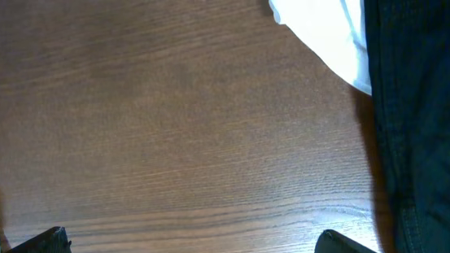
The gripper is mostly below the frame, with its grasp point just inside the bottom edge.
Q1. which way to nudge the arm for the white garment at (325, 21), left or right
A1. Right

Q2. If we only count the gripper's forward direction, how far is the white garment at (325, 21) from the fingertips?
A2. 0.180 m

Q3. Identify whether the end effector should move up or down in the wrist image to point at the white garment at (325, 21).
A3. Up

